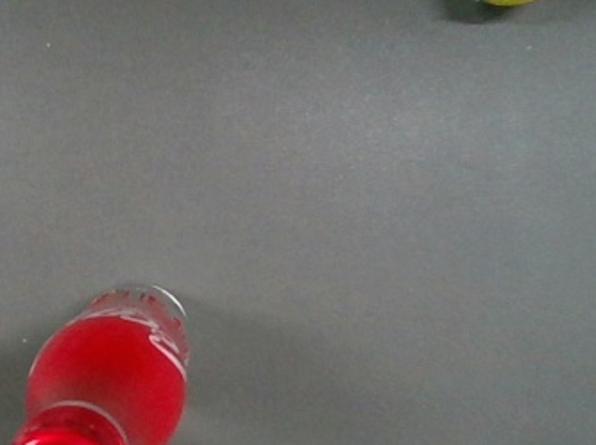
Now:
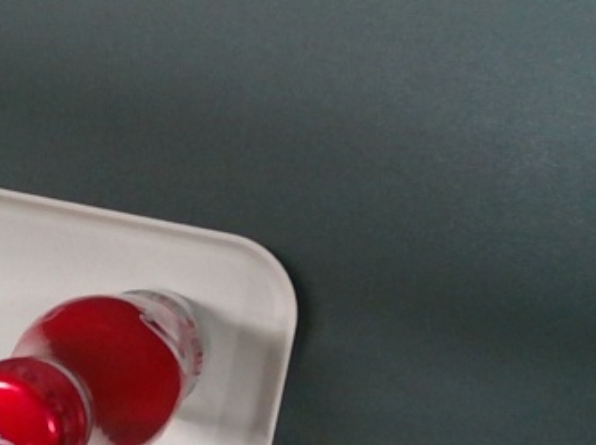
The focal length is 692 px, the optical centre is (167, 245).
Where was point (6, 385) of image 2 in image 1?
moved
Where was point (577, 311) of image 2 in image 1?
out of view
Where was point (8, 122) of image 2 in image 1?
out of view
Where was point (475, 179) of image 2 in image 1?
out of view
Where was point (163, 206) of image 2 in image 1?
out of view
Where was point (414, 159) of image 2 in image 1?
out of view
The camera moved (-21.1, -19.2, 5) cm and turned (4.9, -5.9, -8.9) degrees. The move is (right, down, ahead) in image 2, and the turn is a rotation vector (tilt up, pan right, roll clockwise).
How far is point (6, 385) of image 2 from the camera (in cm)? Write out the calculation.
Same point in image 1: it moved, so can't triangulate
Depth by eye ≈ 13.8 cm
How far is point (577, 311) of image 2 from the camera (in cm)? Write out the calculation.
Same point in image 1: out of view, so can't triangulate
Depth by eye ≈ 29.9 cm
